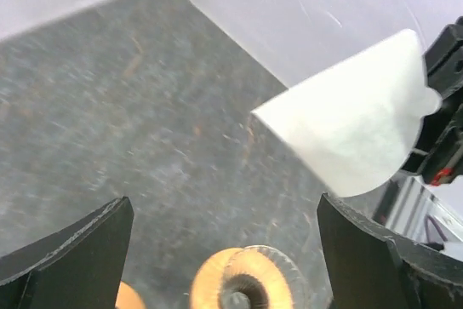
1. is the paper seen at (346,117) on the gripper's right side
Yes.
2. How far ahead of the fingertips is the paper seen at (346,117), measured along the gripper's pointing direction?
Roughly 0.107 m.
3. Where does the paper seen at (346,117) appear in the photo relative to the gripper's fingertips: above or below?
Above.
